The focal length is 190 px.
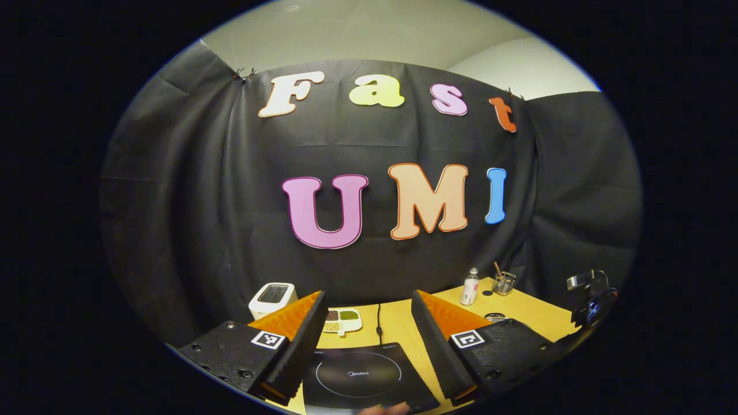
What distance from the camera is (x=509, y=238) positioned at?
748 mm

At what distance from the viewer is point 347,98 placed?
0.592 meters

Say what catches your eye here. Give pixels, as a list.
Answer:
- cooktop (357, 374)

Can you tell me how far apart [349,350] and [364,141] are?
0.758 meters

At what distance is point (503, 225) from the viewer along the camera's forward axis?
73.7 cm

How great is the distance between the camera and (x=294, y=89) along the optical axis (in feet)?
1.865

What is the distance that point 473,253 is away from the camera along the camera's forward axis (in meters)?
0.728

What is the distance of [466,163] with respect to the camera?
2.144 feet

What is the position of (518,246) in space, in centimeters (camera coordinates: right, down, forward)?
(85.9, 23.2, 78.9)

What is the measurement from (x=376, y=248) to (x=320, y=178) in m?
0.340

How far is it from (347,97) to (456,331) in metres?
0.791

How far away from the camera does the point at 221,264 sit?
20.03 inches

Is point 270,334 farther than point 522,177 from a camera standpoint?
No

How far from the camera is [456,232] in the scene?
688 millimetres

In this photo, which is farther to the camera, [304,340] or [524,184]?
[524,184]

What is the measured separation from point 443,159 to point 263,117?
2.447 ft

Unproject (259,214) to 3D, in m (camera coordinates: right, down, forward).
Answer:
(-0.405, 0.011, 0.590)
